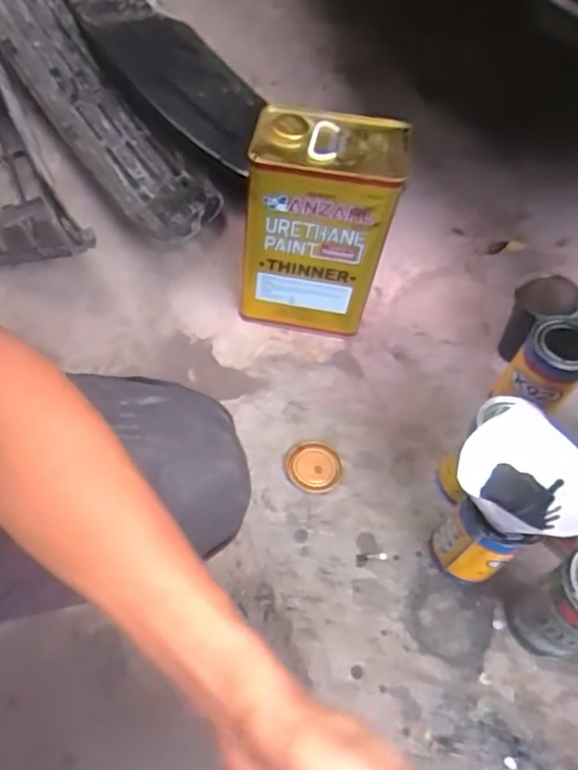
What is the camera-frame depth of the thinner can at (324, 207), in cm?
76.1
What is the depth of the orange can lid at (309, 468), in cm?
72.6
